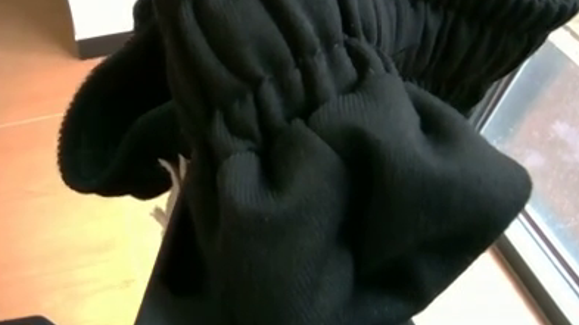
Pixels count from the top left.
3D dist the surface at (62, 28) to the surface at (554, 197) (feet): 5.0
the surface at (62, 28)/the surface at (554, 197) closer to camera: surface at (554, 197)
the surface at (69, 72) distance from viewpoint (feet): 4.7
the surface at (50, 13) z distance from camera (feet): 5.2
